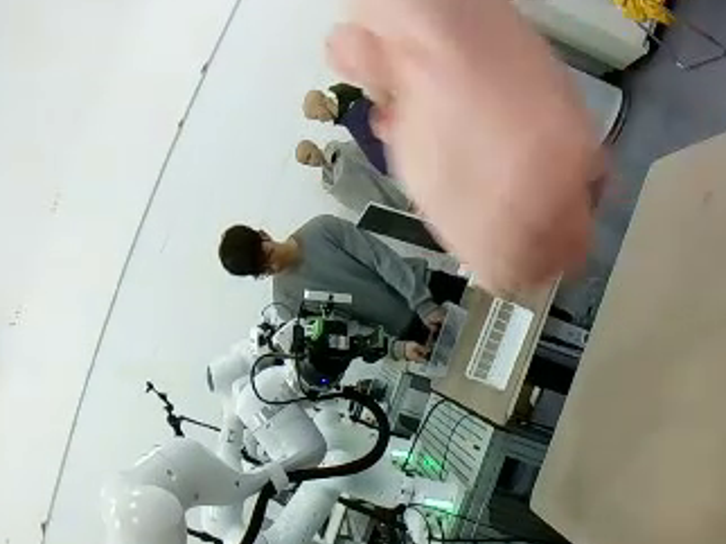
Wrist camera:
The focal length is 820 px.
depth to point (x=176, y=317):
161.7 inches.
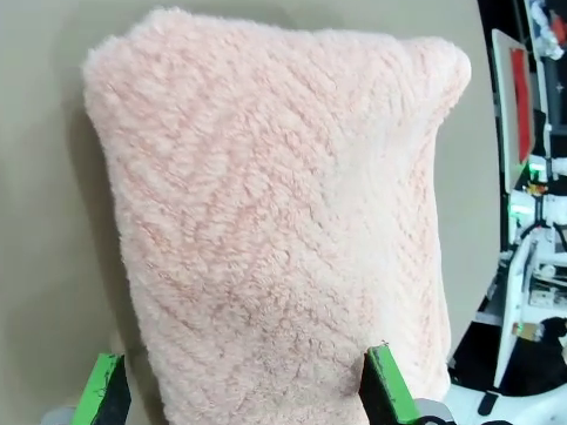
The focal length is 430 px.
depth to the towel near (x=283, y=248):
4.7 inches.
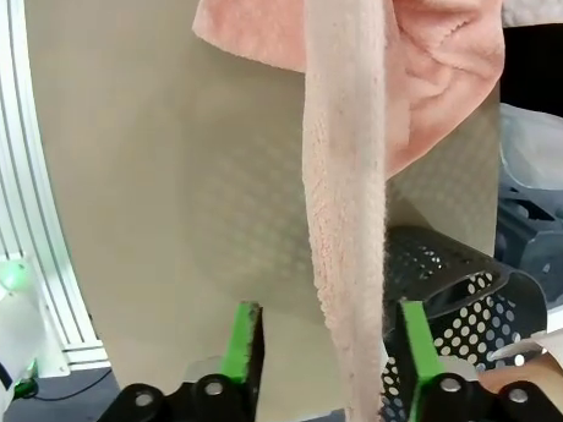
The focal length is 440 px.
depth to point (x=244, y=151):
20.6 inches.
